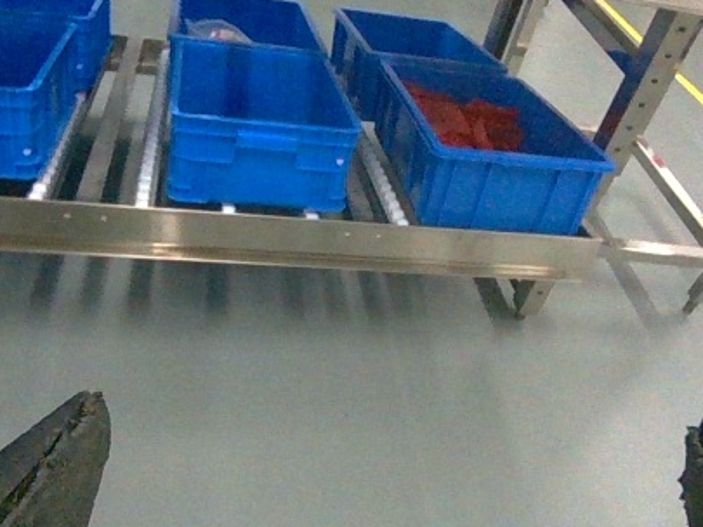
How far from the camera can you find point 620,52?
1386mm

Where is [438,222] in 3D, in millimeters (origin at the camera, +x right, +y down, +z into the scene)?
(154, -74, 1258)

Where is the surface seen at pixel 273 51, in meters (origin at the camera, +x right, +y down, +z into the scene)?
(-0.165, -0.445, 1.438)

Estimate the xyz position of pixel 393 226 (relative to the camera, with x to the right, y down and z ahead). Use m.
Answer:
(0.070, -0.064, 1.195)

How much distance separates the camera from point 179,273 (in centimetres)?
157.2

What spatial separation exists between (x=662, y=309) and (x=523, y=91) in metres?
0.718

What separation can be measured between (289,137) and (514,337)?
78.7cm

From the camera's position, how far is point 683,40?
119.7cm

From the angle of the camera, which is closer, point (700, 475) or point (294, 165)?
point (700, 475)

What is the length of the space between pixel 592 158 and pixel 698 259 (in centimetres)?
53.9

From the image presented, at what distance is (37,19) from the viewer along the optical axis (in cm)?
139.6

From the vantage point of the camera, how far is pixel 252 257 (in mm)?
1179

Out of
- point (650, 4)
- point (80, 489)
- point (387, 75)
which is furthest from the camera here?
point (387, 75)

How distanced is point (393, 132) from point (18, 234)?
2.435 ft

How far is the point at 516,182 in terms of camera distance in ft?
4.038

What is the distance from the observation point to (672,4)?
101.2cm

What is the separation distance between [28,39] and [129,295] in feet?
1.901

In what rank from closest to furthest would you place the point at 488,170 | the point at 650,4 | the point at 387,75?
the point at 650,4 → the point at 488,170 → the point at 387,75

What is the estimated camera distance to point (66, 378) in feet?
4.237

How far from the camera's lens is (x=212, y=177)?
1134 mm

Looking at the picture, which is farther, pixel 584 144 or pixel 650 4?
pixel 584 144

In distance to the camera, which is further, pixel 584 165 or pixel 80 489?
pixel 584 165

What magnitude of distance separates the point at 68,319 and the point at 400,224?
70.6 cm
